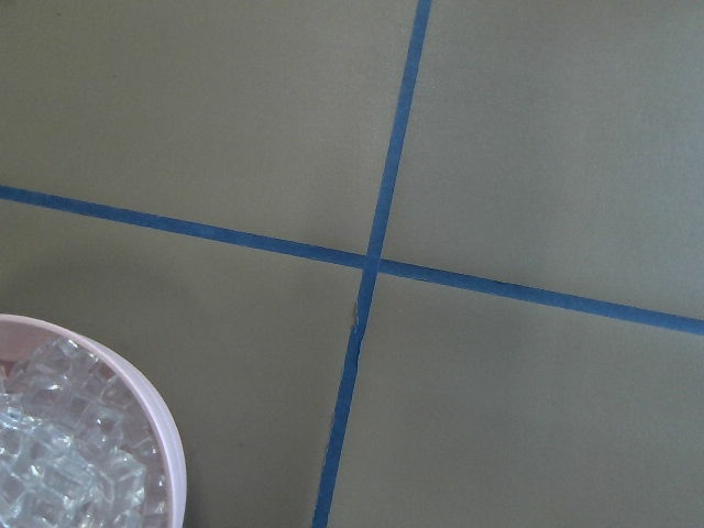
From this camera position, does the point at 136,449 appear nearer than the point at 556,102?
Yes

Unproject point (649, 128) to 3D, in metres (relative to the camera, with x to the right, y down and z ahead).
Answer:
(0.215, -0.097, 0.368)

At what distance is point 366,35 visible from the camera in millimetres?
384

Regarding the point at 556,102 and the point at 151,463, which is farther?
the point at 556,102

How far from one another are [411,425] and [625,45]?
0.32 metres

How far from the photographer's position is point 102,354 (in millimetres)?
262

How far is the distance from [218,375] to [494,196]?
0.23 meters

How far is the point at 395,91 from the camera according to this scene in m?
0.38

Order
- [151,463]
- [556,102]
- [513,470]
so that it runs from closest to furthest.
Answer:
1. [151,463]
2. [513,470]
3. [556,102]

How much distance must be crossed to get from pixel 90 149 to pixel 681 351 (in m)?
0.45

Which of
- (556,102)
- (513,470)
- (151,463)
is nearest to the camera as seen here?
(151,463)

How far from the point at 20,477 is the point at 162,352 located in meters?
0.11

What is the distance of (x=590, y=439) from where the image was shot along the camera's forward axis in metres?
0.34

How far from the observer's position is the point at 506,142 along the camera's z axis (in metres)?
0.37

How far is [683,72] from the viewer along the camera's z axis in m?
0.37

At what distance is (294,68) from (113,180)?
0.516ft

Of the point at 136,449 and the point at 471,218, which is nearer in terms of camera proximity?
the point at 136,449

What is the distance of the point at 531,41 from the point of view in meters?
0.38

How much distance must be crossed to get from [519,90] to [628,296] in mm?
167

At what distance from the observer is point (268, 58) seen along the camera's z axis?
0.38 m

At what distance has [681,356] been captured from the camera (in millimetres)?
346

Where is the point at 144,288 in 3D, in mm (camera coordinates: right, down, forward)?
(-149, 19, 362)

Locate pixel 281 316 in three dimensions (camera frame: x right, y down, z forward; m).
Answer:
(-0.051, 0.038, 0.357)
